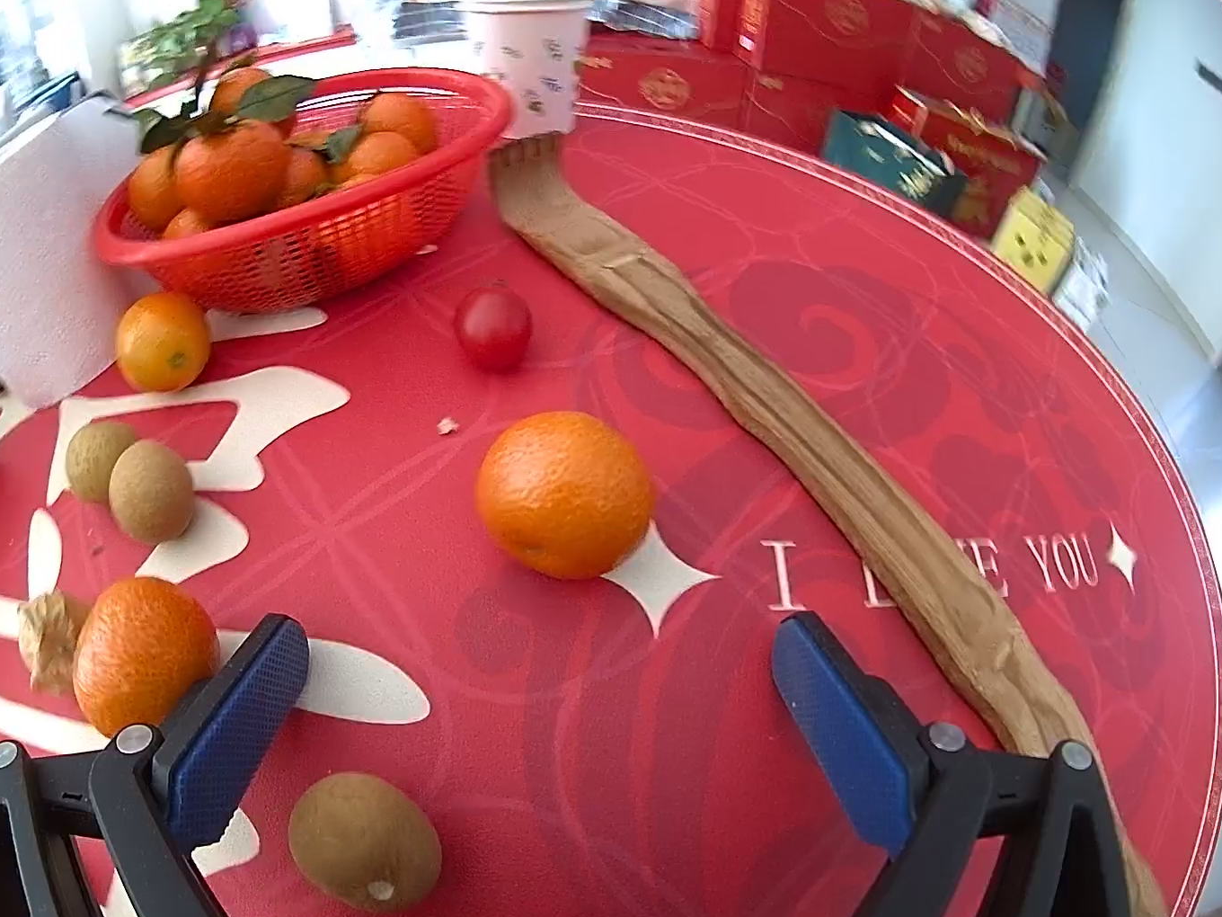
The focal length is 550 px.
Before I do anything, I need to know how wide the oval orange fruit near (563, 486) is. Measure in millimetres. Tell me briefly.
Around 34mm, I'd say.
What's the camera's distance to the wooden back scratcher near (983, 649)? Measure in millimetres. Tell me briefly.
About 97mm.
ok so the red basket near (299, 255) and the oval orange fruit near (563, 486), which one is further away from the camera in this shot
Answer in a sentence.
The red basket is further away.
